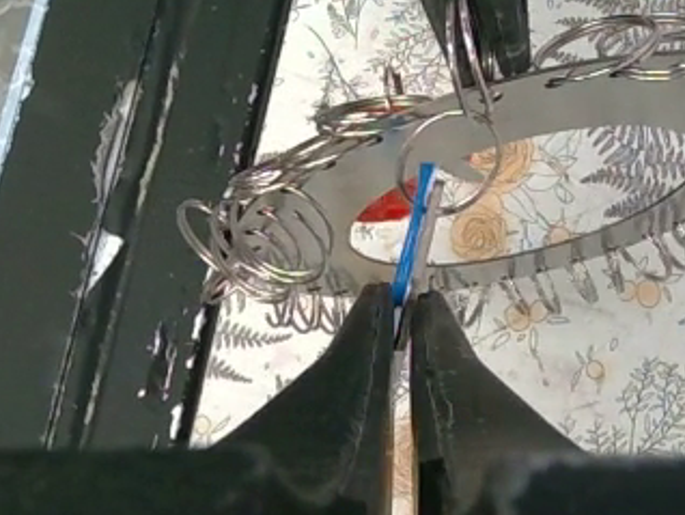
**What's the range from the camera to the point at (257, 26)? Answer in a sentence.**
The depth of the point at (257, 26) is 0.428 m.

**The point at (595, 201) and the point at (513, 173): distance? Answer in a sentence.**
A straight line from the point at (595, 201) to the point at (513, 173) would be 0.041 m long.

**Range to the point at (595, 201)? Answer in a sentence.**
As far as I can tell, the point at (595, 201) is 0.390 m from the camera.

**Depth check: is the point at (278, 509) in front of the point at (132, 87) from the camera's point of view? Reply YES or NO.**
YES.

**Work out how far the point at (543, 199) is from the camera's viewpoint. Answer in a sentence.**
The point at (543, 199) has a depth from the camera of 0.394 m.

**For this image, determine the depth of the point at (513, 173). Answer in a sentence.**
The z-distance from the camera to the point at (513, 173) is 0.398 m.

